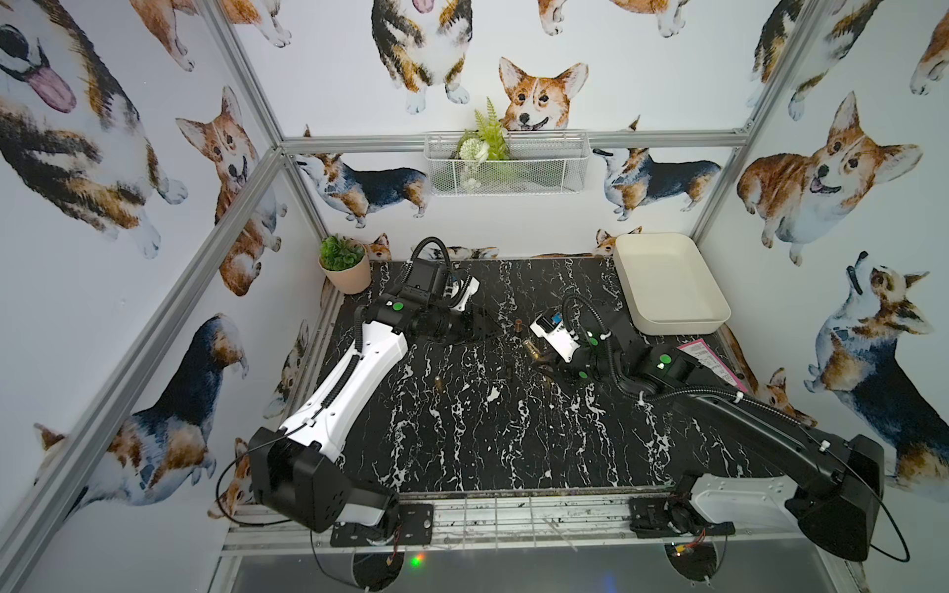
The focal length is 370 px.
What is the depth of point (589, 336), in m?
0.56
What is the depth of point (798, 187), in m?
0.83
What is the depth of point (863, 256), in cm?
68.7
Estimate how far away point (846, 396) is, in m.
0.72
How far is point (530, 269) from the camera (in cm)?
122.0
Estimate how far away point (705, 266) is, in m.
1.12
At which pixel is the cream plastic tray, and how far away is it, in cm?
(675, 304), 76.9 cm
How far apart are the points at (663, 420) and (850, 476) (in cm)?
50.3
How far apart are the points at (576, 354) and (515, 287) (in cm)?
53.4
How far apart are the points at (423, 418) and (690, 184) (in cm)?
98.3
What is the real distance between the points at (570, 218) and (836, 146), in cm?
61.9
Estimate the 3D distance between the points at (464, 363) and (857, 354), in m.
0.83
